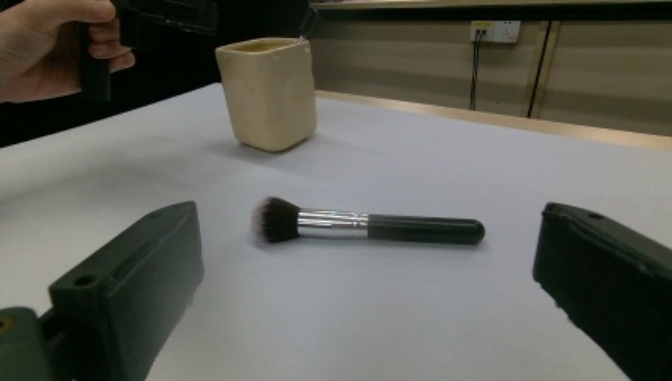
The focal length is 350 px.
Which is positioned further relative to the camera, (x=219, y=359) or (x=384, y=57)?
(x=384, y=57)

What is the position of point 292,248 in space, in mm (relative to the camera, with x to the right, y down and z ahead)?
(-30, 41, 248)

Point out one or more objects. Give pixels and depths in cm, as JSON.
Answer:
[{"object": "cup", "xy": [268, 94], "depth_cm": 34.6}]

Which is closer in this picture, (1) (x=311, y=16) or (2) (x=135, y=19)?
(2) (x=135, y=19)

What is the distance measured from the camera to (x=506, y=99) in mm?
1382

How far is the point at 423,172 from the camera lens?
327 millimetres

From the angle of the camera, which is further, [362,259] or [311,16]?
[311,16]

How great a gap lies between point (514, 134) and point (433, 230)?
0.721ft

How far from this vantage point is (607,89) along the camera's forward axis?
3.950 ft

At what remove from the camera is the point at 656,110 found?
1.158m

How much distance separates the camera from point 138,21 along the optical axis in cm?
30.1

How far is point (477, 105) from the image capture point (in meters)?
1.450

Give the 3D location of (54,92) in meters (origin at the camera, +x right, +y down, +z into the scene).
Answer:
(-0.269, -0.095, 0.328)

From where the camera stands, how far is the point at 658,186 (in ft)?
0.918

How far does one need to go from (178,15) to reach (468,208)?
0.983 feet

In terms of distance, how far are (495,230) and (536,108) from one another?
1.341 metres

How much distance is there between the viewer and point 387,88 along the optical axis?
1.634m

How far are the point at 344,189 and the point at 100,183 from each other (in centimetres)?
25.6
